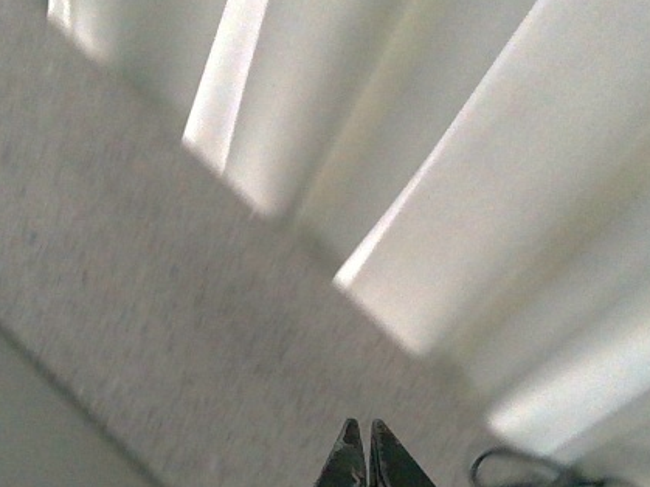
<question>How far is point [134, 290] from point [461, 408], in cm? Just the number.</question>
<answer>25.0</answer>
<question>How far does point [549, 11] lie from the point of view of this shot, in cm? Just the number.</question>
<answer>30.6</answer>
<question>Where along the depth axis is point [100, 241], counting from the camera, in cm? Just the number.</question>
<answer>41.7</answer>
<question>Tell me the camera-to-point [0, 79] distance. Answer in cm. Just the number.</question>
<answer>48.0</answer>
